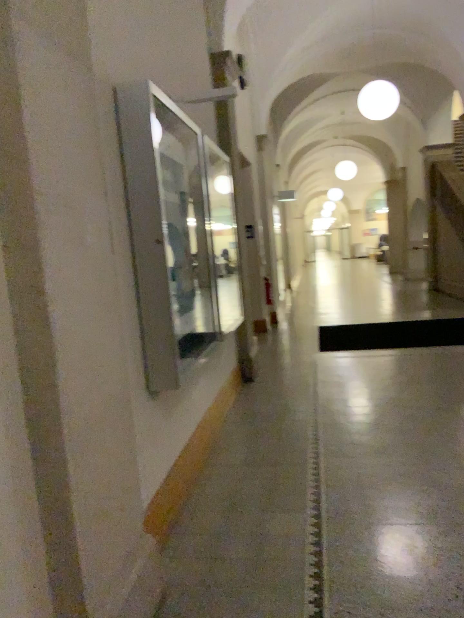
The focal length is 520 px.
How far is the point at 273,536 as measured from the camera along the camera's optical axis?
2475 mm

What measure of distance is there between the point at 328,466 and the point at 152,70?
8.73 feet

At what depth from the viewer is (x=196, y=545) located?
2453 mm

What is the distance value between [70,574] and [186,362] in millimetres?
1912

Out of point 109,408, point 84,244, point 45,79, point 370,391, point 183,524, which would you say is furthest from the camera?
point 370,391

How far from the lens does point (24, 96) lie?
1.42m

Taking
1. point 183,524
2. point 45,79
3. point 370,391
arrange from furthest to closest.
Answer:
1. point 370,391
2. point 183,524
3. point 45,79

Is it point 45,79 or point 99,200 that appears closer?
point 45,79

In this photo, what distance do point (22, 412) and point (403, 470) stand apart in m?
2.33

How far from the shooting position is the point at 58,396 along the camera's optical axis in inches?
59.3

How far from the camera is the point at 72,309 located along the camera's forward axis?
5.30 feet

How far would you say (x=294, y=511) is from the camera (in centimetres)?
268

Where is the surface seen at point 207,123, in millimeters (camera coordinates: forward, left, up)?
(4125, 184, 1429)

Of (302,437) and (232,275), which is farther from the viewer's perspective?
(232,275)

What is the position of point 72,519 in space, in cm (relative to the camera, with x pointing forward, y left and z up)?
(154, 47, -64)

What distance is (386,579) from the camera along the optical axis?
6.87ft

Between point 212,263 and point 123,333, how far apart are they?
1572 millimetres

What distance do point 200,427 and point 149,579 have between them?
1.69 meters

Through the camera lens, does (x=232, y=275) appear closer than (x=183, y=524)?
No

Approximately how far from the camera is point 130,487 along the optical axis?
2.00 metres

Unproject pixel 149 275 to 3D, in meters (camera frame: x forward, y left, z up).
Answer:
(2.48, 0.39, 0.13)

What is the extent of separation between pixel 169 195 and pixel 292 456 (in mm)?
1829

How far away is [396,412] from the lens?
398 cm
